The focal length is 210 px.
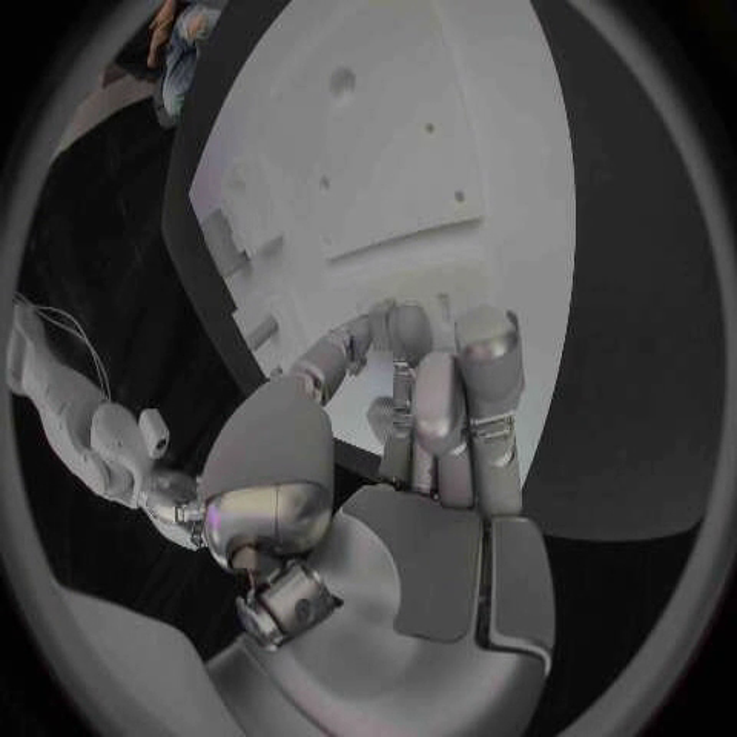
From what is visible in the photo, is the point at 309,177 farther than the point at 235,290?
No

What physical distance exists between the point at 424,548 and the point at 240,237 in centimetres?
24.0

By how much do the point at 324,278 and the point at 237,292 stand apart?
0.181m

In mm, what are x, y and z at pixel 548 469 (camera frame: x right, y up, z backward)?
(181, -81, -156)

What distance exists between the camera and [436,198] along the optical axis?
87mm

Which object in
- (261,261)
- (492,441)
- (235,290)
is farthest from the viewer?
(235,290)

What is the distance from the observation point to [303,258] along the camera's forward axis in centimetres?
16.1

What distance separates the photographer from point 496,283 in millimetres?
101

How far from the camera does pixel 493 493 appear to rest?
66 mm

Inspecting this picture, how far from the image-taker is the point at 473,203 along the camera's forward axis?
7.9 cm

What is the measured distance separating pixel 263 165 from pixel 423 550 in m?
0.219

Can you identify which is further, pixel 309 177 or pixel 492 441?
pixel 309 177

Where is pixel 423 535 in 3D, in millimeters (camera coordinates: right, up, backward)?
(17, -45, -61)

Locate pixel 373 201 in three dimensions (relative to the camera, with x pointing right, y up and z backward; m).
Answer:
(0.001, 0.075, -0.103)

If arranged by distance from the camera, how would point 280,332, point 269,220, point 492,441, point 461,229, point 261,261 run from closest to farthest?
point 492,441 < point 461,229 < point 269,220 < point 261,261 < point 280,332

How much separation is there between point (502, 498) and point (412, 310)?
0.091 metres

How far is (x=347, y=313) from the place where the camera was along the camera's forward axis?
16.0 cm

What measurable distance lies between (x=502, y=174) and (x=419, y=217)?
47 mm

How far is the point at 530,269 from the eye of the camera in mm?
86

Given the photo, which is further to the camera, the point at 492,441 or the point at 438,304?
the point at 438,304

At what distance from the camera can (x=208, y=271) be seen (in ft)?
0.935

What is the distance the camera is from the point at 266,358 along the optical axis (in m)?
0.283

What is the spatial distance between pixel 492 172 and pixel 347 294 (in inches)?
4.39
